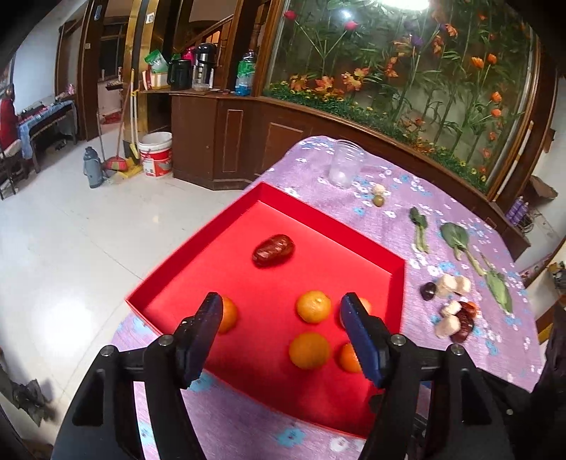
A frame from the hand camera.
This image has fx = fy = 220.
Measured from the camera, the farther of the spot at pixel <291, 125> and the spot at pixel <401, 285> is the spot at pixel <291, 125>.
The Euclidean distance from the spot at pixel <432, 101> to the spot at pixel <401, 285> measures 138.1 centimeters.
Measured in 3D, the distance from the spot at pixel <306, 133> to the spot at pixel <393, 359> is 139.7 centimeters.
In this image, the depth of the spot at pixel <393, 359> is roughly 6.5 centimeters.
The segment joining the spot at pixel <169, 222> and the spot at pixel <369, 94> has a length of 150.7 centimeters.
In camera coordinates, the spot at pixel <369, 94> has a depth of 104.0 centimeters.
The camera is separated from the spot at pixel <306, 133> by 126.1 centimeters.
